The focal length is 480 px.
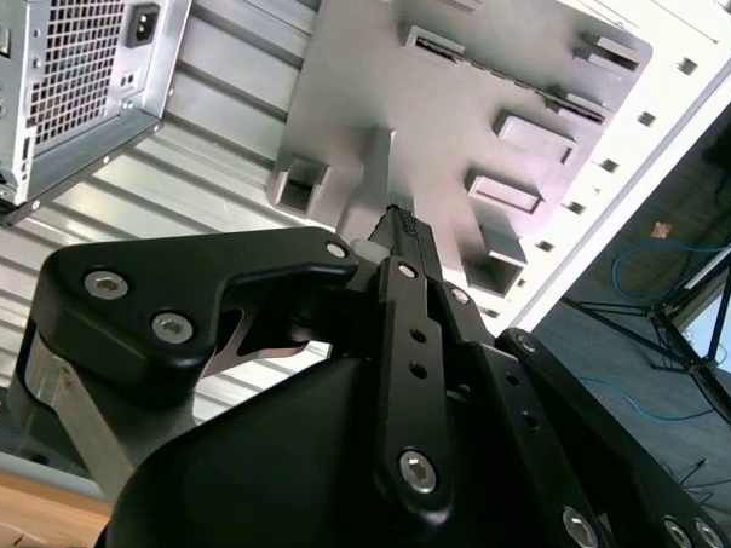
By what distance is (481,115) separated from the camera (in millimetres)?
338

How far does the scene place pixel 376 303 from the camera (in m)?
0.11

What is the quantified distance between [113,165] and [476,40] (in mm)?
291

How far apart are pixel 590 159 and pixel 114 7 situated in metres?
0.33

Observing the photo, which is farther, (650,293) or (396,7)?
(650,293)

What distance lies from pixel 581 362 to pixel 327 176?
146.4cm

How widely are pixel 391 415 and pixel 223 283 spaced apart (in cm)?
4.0

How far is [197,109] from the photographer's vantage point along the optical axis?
353mm

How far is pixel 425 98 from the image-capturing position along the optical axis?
0.33 m

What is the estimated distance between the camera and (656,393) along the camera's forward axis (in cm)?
163.5

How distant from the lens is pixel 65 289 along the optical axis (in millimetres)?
72

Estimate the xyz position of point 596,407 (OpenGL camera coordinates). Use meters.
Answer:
(0.052, -0.030, -0.109)

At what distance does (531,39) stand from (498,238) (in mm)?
142

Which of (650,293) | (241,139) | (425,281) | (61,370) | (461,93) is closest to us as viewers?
(61,370)

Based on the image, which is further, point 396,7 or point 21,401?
point 396,7

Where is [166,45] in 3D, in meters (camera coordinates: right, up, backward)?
(-0.134, 0.154, -0.319)

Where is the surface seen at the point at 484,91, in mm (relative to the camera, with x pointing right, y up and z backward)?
(83, 127, -329)

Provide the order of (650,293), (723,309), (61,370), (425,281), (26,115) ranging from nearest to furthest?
(61,370)
(425,281)
(26,115)
(723,309)
(650,293)

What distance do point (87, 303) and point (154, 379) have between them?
15 mm

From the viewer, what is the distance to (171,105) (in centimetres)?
35.3

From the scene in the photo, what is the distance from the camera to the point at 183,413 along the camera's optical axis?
77mm

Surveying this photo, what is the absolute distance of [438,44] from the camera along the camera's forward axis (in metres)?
0.29

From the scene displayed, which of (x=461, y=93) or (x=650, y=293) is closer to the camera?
(x=461, y=93)
